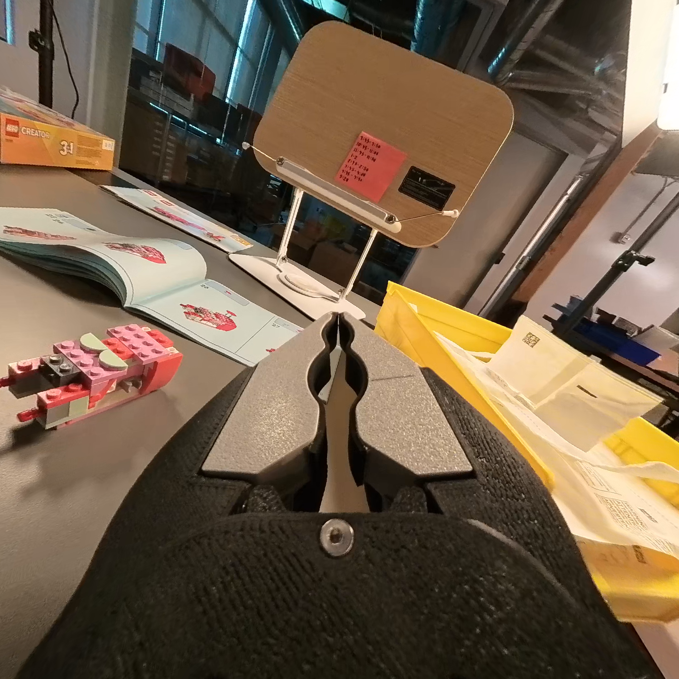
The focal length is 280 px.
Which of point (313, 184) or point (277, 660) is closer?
point (277, 660)

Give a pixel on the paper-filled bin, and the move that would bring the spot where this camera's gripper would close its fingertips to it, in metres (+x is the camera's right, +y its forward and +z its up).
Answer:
(455, 330), offset (0.159, 0.236, -0.002)

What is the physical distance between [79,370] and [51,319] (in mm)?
106

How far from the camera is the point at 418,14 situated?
3.00m

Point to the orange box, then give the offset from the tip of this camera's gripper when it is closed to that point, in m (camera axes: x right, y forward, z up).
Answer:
(55, 143), offset (-0.440, 0.288, 0.290)

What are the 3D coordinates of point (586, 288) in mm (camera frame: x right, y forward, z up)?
(3573, 4114, 743)

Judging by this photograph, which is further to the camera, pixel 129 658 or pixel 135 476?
pixel 135 476

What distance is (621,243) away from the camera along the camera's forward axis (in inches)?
154.28

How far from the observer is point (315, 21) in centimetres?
380.4

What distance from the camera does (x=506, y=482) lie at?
0.06 m

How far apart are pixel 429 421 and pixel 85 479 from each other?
0.16 m

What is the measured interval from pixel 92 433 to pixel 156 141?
4097 millimetres

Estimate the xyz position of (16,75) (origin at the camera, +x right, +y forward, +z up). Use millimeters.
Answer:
(-2579, 2277, 2113)

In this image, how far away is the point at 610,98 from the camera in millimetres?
2390

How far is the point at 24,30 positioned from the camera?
7.237 feet

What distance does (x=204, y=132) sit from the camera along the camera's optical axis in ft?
11.74

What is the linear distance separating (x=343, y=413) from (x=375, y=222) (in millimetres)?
284

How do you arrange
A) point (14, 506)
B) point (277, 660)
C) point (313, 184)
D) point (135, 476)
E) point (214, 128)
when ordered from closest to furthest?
point (277, 660)
point (14, 506)
point (135, 476)
point (313, 184)
point (214, 128)

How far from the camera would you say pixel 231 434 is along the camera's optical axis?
0.241 feet
